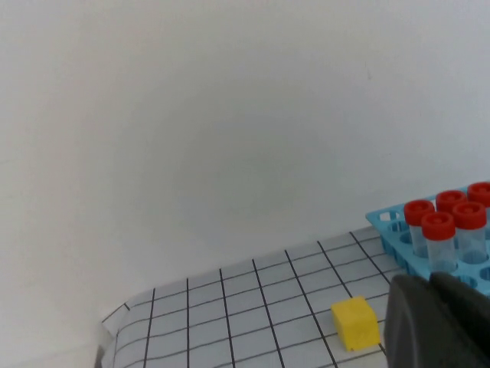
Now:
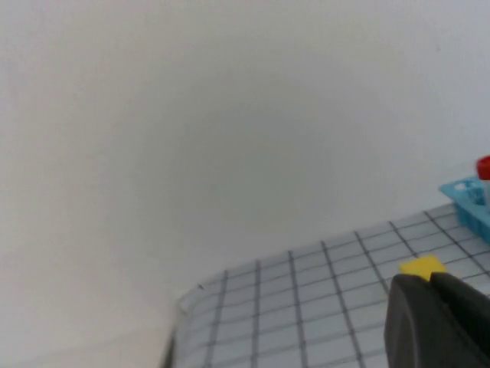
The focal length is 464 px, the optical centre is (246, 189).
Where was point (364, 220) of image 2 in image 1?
[295, 242]
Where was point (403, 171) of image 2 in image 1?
[335, 196]
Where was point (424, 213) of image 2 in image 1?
[350, 234]
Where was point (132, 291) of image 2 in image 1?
[50, 314]
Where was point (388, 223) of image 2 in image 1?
[317, 243]
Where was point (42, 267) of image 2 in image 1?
out of view
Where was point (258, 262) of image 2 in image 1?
[188, 281]
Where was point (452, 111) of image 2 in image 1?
[383, 142]
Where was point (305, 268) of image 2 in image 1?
[237, 292]
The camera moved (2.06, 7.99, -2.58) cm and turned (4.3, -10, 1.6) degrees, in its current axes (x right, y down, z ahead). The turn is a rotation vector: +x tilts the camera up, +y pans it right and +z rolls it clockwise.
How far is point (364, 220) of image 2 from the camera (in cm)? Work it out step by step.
Match in image 1: (295, 242)
Lens distortion: small
Corrected for the turn = (295, 242) rotated by (-4.3, 10, -1.6) degrees = (382, 278)
Parallax in y = 278 - 220 = 58 px
Pixels from centre = 278 - 189 = 89 px
Depth = (focal length * move down - pixels from centre * move ahead) / parallax = (464 * 7.99 - 89 * (-2.58)) / 58 = (3707.36 - (-229.62)) / 58 = 3936.98 / 58 = 67.9 cm
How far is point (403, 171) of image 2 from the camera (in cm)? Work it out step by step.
Match in image 1: (335, 196)
Lens distortion: small
Corrected for the turn = (335, 196) rotated by (-4.3, 10, -1.6) degrees = (424, 228)
Parallax in y = 228 - 171 = 57 px
Pixels from centre = 228 - 189 = 39 px
Depth = (focal length * move down - pixels from centre * move ahead) / parallax = (464 * 7.99 - 39 * (-2.58)) / 57 = (3707.36 - (-100.62)) / 57 = 3807.98 / 57 = 66.8 cm
